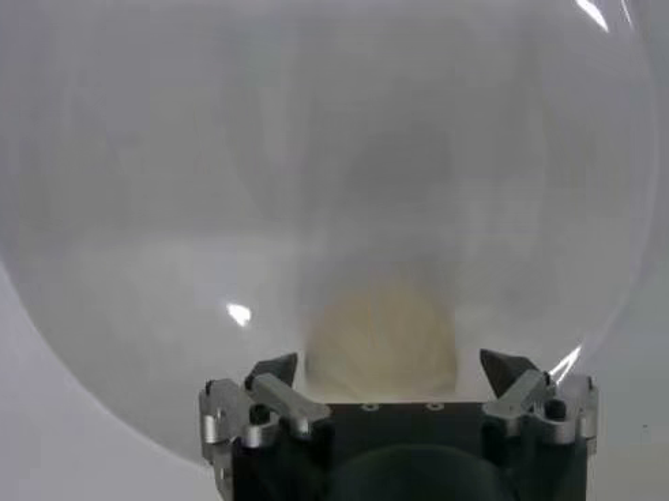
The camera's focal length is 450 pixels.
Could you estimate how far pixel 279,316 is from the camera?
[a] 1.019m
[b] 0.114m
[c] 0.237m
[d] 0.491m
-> [c] 0.237m
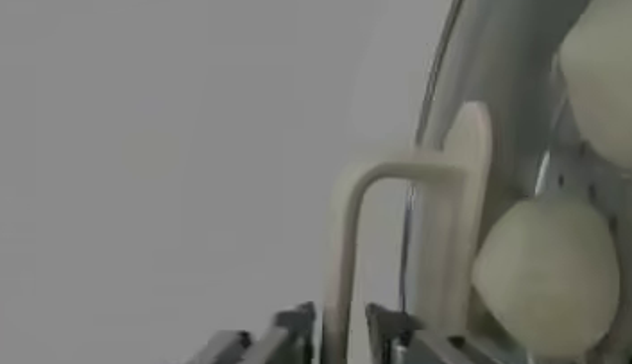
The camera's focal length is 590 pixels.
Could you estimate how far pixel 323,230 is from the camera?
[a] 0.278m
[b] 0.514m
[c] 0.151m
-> [b] 0.514m
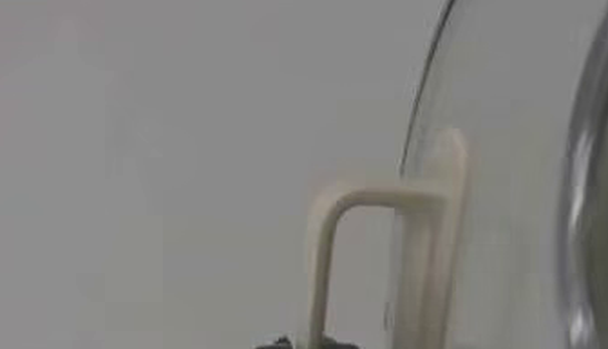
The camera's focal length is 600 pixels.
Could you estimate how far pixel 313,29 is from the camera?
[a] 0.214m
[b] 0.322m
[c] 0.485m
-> [c] 0.485m
